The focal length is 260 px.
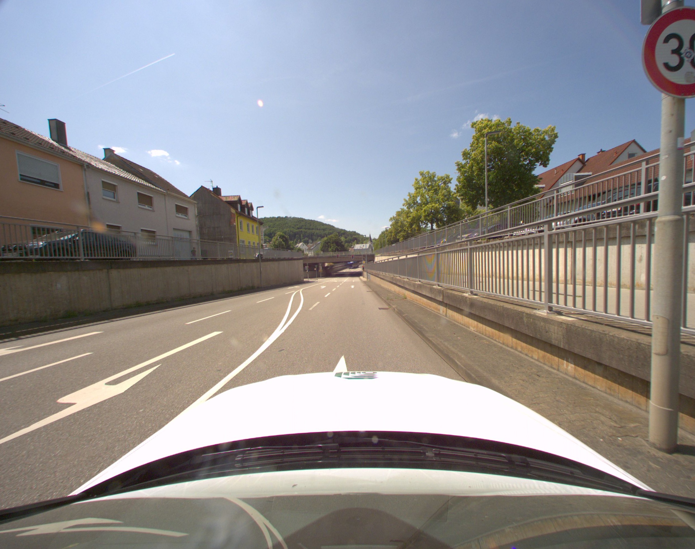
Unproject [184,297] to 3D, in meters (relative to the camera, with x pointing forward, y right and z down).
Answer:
(15.15, -9.77, 1.39)

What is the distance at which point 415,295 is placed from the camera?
448 inches

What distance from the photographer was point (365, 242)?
47331mm

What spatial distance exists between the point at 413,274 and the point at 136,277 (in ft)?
41.7

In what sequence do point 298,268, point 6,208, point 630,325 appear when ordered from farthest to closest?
1. point 298,268
2. point 6,208
3. point 630,325

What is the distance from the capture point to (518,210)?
9802 mm

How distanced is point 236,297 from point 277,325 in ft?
38.7

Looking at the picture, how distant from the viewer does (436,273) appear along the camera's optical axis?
28.0ft

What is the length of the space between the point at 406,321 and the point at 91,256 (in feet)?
39.3

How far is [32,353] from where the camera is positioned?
529 cm

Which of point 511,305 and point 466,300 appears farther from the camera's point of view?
point 466,300

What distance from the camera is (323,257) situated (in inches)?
3141

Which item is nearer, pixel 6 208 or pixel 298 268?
pixel 6 208

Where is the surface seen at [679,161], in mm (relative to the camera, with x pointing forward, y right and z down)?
(1818, 2283, -767)

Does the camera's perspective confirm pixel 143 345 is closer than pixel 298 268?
Yes

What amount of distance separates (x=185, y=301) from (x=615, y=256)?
17.7 m

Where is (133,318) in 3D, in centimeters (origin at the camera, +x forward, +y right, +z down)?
(958, -805, 166)

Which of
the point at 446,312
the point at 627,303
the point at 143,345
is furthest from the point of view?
the point at 446,312

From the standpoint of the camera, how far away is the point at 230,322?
8.43 metres

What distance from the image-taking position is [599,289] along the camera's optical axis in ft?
19.0

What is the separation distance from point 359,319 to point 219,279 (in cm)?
1475

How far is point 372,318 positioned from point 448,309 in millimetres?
2451

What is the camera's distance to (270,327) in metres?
7.53
